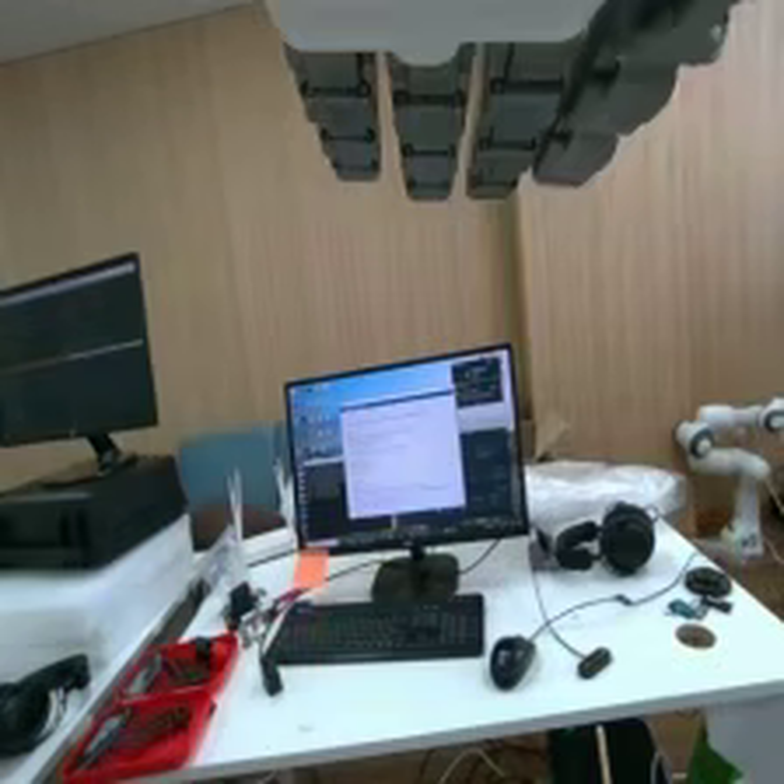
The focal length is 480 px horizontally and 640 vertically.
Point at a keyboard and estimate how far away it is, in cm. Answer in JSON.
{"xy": [358, 631], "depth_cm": 98.3}
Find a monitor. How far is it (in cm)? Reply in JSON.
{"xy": [418, 456], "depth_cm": 111.0}
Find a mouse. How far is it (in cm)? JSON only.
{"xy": [509, 659], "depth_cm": 81.5}
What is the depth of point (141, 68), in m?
2.703
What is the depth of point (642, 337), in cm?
253.8
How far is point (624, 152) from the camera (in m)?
2.430
